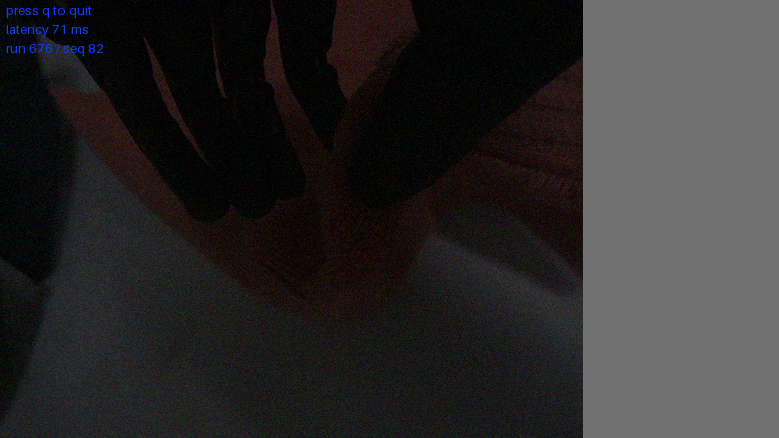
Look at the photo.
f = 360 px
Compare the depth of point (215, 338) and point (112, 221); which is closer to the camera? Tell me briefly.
point (215, 338)
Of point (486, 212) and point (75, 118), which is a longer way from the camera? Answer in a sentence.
Point (75, 118) is further.
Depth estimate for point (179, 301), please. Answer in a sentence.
Point (179, 301) sits about 18.7 centimetres away.
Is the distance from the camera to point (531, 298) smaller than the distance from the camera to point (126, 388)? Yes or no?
yes
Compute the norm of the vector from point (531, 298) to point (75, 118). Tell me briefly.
roughly 28.0 centimetres
